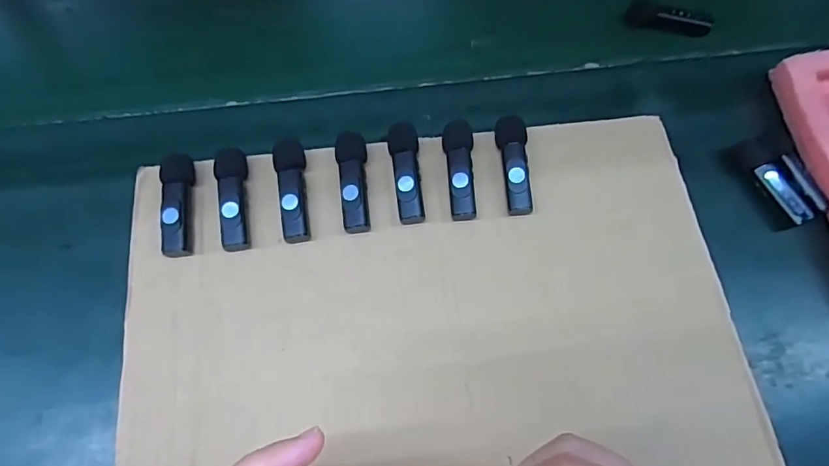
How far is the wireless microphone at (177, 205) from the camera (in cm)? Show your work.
Edge pixels: (177, 153), (177, 257)
Real span across the line of sight ≈ 6.4 cm
Apparent span = 257 - 153 = 104 px
Focal length ≈ 500 px
Depth = focal length × real span / apparent span = 500 × 6.4 / 104 = 30.8 cm
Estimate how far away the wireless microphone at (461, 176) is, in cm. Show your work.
Edge pixels: (456, 120), (460, 220)
Real span across the line of sight ≈ 6.4 cm
Apparent span = √((460 - 456)² + (220 - 120)²) = 100 px
Depth = focal length × real span / apparent span = 500 × 6.4 / 100 = 32.0 cm
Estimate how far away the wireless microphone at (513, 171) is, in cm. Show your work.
Edge pixels: (509, 115), (517, 215)
Real span across the line of sight ≈ 6.4 cm
Apparent span = √((517 - 509)² + (215 - 115)²) = 100 px
Depth = focal length × real span / apparent span = 500 × 6.4 / 100 = 32.0 cm
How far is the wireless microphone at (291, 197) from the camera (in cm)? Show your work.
Edge pixels: (286, 138), (300, 241)
Real span across the line of sight ≈ 6.5 cm
Apparent span = √((300 - 286)² + (241 - 138)²) = 104 px
Depth = focal length × real span / apparent span = 500 × 6.5 / 104 = 31.2 cm
